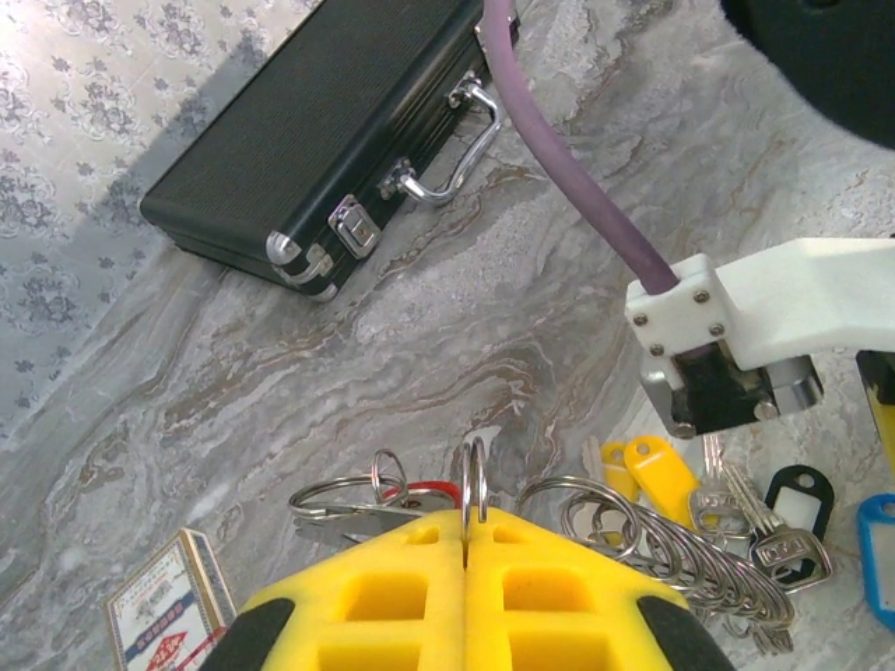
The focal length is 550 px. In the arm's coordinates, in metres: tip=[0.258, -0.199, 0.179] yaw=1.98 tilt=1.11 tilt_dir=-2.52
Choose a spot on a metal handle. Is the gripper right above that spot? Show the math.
Metal handle: at (402, 178)
Where the gripper would land: (627, 647)
Error right in the image ≈ -0.098 m
Error up in the image ≈ 0.288 m
Image right, in the arm's axes = (cos(yaw), sin(yaw)) = (cos(1.98), sin(1.98)) = (-0.398, 0.917)
Image up, in the arm's axes = (-sin(yaw), cos(yaw)) = (-0.917, -0.398)
Move = error right × image right + error up × image up = -0.098 × (-0.398, 0.917) + 0.288 × (-0.917, -0.398) = (-0.225, -0.204) m
Goal = tip + move = (0.258, -0.199) + (-0.225, -0.204) = (0.033, -0.403) m
Length of the move = √((-0.225)² + (-0.204)²) = 0.304 m
Lined up (within 0.02 m)? 0.304 ≥ 0.02, so no
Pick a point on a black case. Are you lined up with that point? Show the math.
Black case: at (287, 192)
Where the gripper would land: (627, 647)
Error right in the image ≈ -0.163 m
Error up in the image ≈ 0.265 m
Image right, in the arm's axes = (cos(yaw), sin(yaw)) = (cos(1.98), sin(1.98)) = (-0.398, 0.917)
Image up, in the arm's axes = (-sin(yaw), cos(yaw)) = (-0.917, -0.398)
Move = error right × image right + error up × image up = -0.163 × (-0.398, 0.917) + 0.265 × (-0.917, -0.398) = (-0.178, -0.255) m
Goal = tip + move = (0.258, -0.199) + (-0.178, -0.255) = (0.080, -0.454) m
Length of the move = √((-0.178)² + (-0.255)²) = 0.311 m
Lined up (within 0.02 m)? 0.311 ≥ 0.02, so no
